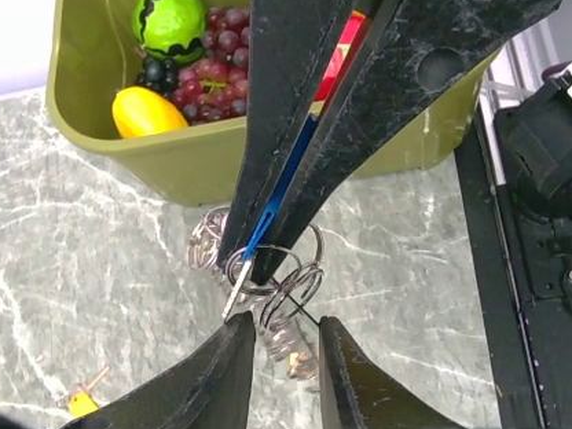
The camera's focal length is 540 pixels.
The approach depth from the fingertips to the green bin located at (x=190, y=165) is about 0.280 meters.
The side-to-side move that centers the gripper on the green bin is 0.099 meters to the left.
